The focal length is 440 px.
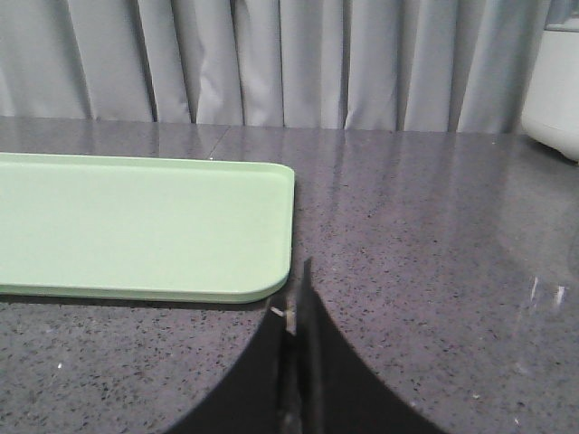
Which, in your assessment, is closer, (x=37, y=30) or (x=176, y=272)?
(x=176, y=272)

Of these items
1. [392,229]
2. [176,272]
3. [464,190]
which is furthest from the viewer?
[464,190]

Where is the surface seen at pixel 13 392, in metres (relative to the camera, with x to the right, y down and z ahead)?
(-0.130, 0.089, 0.213)

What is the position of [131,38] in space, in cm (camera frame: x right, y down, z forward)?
(-24.5, -26.5, 70.9)

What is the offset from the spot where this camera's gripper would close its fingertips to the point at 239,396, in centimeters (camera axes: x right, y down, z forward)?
(-1.0, -0.2, -4.6)

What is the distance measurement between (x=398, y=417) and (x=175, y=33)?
74.9 cm

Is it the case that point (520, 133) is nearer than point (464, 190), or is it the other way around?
point (464, 190)

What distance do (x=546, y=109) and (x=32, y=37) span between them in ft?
2.527

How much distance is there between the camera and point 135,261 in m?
0.323

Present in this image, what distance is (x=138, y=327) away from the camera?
0.260 meters

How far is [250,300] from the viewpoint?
276 millimetres

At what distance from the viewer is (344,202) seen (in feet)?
1.469

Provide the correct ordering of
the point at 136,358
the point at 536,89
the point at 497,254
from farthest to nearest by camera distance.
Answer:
the point at 536,89 → the point at 497,254 → the point at 136,358

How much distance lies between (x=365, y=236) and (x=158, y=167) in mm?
264

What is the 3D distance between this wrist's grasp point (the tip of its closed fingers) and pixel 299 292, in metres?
0.180

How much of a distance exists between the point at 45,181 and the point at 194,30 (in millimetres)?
371

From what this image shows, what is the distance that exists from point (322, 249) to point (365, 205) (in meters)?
0.105

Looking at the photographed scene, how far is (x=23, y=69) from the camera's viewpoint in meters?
0.737

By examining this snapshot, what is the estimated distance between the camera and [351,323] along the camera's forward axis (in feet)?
0.881

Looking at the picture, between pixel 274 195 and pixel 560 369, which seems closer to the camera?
pixel 560 369

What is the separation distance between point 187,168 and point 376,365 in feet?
1.134

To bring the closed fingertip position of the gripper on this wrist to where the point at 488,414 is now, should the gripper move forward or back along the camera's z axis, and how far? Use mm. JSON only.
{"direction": "forward", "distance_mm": 92}

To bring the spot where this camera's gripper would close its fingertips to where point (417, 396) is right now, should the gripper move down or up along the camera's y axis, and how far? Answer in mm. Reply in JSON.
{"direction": "down", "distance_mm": 60}

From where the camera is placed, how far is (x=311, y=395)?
2.88 inches

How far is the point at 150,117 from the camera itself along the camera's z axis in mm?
760

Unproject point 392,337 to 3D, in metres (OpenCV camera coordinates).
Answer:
(0.061, 0.075, 0.257)

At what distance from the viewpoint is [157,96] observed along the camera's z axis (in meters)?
0.745
